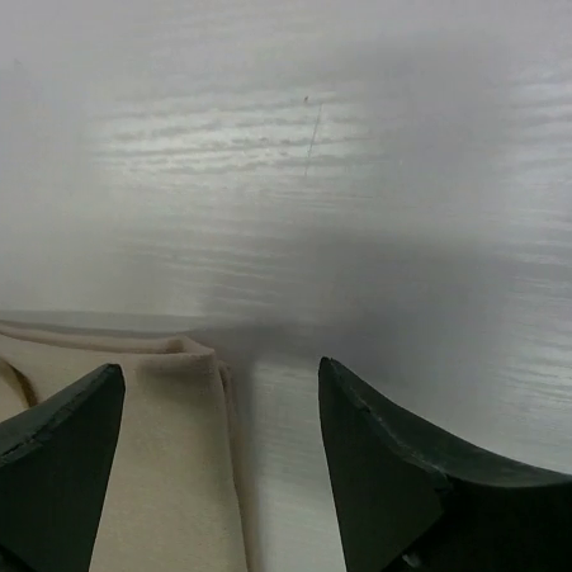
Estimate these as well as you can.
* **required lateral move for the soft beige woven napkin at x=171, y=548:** left
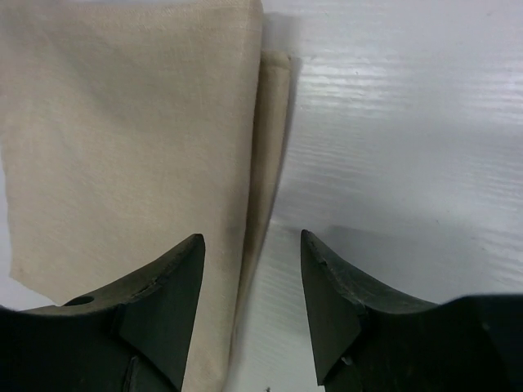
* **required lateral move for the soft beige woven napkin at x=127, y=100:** left
